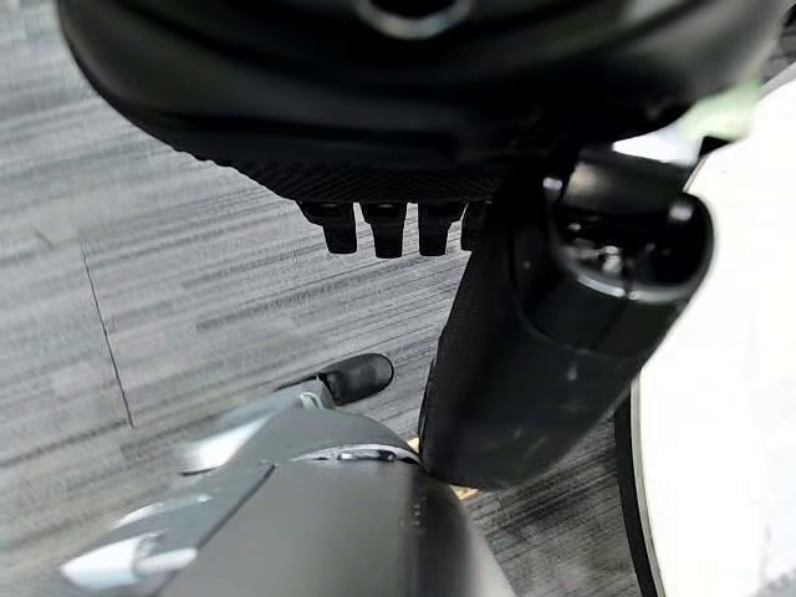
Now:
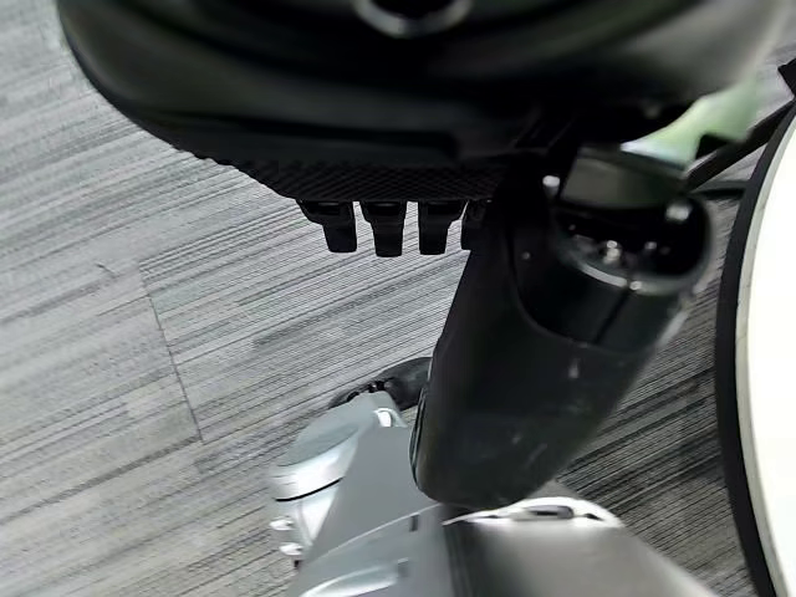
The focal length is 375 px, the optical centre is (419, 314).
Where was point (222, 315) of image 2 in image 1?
[164, 295]
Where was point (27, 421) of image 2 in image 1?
out of view
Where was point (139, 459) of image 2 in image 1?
[62, 440]
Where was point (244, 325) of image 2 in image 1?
[187, 308]
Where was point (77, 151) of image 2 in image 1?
[24, 112]
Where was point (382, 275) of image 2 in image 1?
[336, 269]
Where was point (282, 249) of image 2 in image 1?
[236, 233]
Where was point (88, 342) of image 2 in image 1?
[17, 314]
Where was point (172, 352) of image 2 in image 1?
[107, 331]
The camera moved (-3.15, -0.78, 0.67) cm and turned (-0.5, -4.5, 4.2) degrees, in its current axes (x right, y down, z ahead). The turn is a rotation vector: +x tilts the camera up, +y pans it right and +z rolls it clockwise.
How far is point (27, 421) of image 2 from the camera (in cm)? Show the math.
Same point in image 1: out of view, so can't triangulate
Depth by eye ≈ 56.8 cm
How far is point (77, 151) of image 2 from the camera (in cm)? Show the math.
Same point in image 1: (24, 112)
Lens distortion: too large to triangulate
Depth by eye ≈ 63.0 cm
